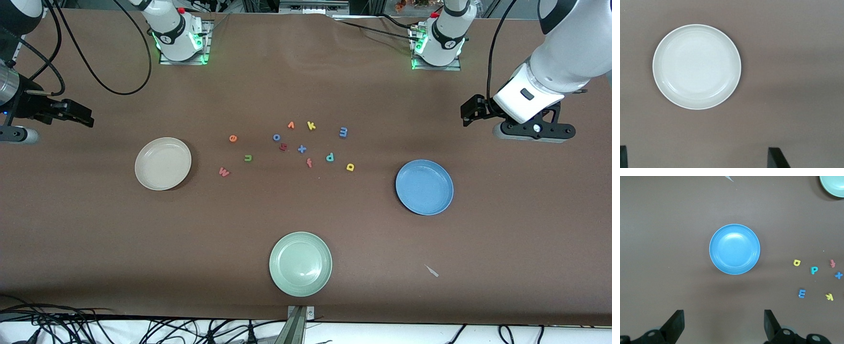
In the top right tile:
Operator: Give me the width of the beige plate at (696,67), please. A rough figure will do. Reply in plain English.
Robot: It measures about 20 cm.
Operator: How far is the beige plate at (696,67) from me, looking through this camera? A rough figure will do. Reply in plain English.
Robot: Close to 56 cm.
